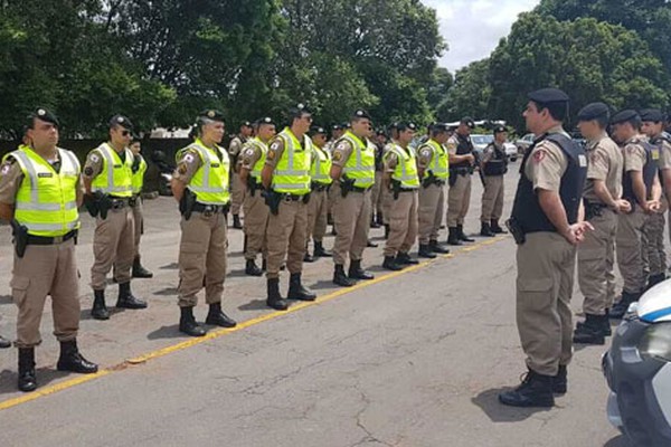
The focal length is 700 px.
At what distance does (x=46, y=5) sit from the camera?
15148mm

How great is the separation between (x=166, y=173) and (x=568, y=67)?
1281 inches

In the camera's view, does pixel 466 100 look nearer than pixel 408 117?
No

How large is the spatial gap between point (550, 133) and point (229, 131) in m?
19.5

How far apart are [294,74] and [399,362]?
2284cm

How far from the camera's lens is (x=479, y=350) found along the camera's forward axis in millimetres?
5973

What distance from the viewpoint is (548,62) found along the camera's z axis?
1741 inches

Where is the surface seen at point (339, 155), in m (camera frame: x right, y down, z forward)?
(0.05, -0.83, 8.62)

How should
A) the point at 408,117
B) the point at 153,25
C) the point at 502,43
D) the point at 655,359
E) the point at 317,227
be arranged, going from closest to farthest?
the point at 655,359, the point at 317,227, the point at 153,25, the point at 408,117, the point at 502,43

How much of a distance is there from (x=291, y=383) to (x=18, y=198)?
2388 mm

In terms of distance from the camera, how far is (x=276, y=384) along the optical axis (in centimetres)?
511

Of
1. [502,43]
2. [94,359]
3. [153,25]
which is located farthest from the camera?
[502,43]

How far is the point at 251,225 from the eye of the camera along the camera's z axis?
948 cm

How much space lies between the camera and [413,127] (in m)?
9.59

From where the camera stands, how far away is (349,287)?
8.30 meters

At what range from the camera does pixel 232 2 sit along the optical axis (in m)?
19.7

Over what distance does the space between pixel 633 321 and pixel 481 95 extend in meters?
49.2

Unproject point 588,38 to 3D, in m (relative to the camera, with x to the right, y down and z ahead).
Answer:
(16.48, -12.04, 45.59)

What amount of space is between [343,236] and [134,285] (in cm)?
259

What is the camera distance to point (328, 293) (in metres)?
8.02

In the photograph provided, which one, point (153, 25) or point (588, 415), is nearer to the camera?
point (588, 415)

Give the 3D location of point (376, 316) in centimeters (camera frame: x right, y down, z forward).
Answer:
(41, 94, 703)

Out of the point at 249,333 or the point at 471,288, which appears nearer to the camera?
the point at 249,333
